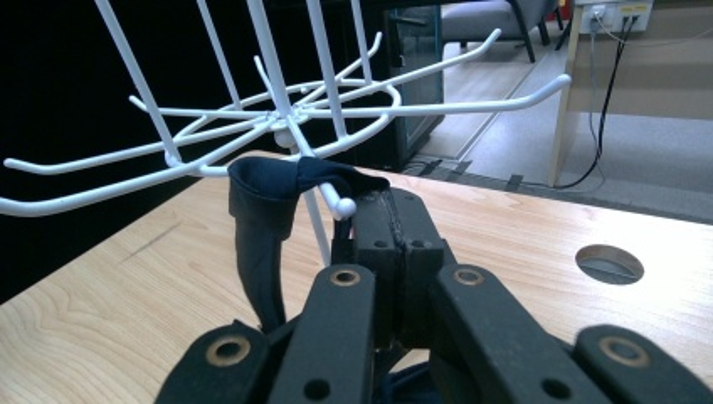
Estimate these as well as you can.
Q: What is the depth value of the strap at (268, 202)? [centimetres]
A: The camera is 10.1 cm from the strap at (268, 202).
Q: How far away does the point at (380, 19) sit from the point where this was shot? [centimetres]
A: 125.7 cm from the camera.
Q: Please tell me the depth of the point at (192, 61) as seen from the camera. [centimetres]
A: Roughly 103.7 cm.
